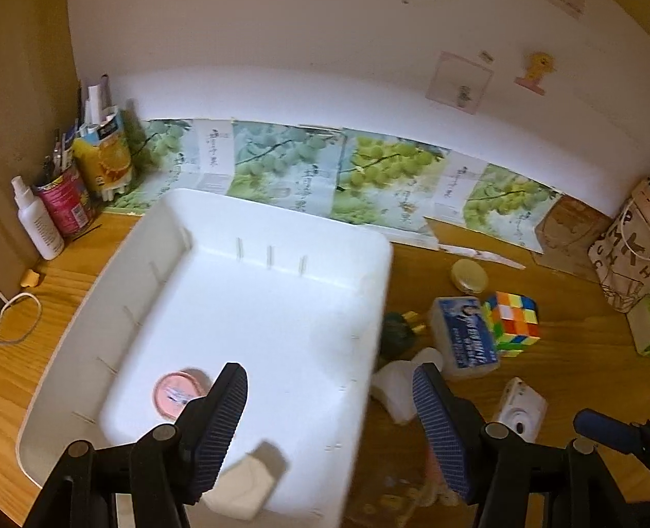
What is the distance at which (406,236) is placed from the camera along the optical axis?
42.5cm

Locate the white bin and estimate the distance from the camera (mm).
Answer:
(203, 222), 334 mm

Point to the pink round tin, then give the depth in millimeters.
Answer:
(177, 391), 241 millimeters

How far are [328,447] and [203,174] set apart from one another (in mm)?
423

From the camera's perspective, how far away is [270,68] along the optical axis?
0.339 metres

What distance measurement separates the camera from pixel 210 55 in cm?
32.2

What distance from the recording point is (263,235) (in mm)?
331

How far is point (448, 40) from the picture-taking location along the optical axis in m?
0.287

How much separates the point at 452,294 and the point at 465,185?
0.184 m

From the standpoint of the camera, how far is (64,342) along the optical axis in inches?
7.29

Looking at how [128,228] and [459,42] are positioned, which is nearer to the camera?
[459,42]

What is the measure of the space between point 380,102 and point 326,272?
0.751ft

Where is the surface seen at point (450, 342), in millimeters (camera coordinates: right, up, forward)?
(126, -77, 292)

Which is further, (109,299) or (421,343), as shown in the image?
(421,343)

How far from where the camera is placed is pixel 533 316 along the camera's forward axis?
0.299 metres

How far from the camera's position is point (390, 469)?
214mm

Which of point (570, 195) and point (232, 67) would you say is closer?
point (232, 67)

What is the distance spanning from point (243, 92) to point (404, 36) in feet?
0.706

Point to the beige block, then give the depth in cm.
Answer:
(249, 484), 19.5 cm

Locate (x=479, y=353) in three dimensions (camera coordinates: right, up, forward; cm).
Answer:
(15.8, -8.9, 28.5)
